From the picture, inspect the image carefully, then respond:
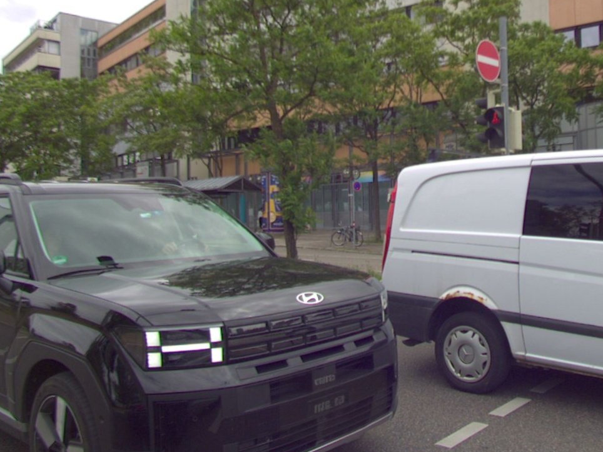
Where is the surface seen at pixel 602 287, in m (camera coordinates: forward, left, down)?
(4.05, -2.05, 0.41)

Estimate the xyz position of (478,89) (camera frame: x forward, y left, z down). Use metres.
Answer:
(25.60, -7.52, -5.62)

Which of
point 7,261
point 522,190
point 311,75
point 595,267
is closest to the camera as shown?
point 595,267

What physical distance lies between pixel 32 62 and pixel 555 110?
230ft

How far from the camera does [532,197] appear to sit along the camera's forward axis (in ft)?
18.9

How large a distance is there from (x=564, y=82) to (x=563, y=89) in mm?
731

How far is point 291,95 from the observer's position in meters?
11.7

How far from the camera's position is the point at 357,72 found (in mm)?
11585

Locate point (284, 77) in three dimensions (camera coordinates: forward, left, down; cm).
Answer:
(1259, 31, -292)

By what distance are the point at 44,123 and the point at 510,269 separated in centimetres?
5125

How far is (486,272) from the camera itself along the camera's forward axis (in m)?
4.71

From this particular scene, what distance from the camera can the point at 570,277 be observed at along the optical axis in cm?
423

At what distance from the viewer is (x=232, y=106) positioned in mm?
13808

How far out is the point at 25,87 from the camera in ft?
176

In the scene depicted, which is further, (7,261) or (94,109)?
(94,109)

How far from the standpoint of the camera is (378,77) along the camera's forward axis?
11306 millimetres

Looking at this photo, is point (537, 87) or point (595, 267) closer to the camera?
point (595, 267)

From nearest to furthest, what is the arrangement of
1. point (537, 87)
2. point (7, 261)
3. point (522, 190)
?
point (7, 261), point (522, 190), point (537, 87)

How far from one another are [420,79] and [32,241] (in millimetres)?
26525

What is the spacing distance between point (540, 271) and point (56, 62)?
82731 mm

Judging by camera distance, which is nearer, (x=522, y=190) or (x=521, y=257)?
(x=521, y=257)

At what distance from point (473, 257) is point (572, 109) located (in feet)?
68.6

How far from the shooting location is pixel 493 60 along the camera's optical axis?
8672 millimetres
